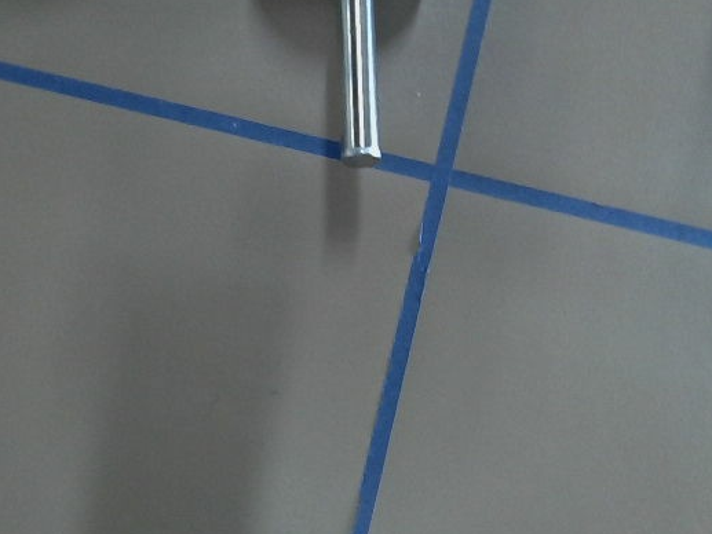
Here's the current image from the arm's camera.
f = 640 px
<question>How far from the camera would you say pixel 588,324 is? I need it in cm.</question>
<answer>35.9</answer>
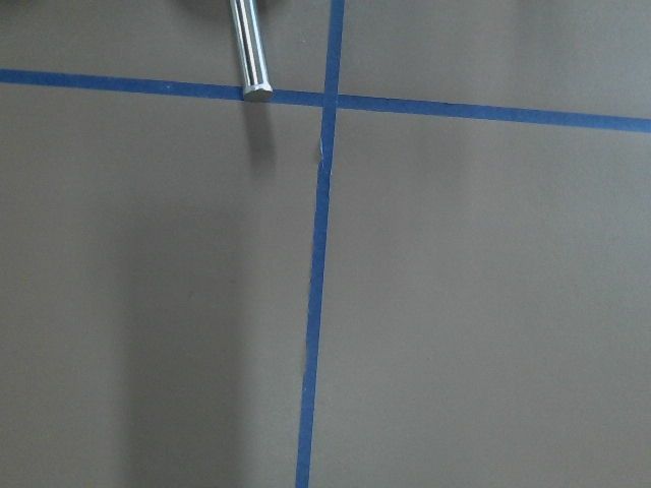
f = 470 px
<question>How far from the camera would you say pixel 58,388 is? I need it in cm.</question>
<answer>34.6</answer>
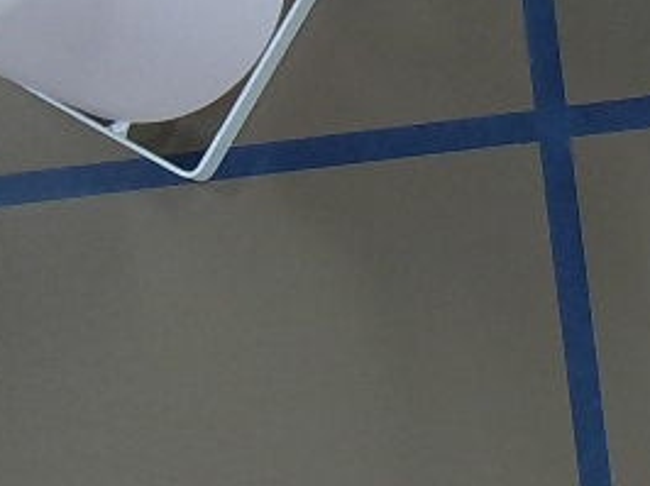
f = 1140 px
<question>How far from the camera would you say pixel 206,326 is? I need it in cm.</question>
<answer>36.8</answer>
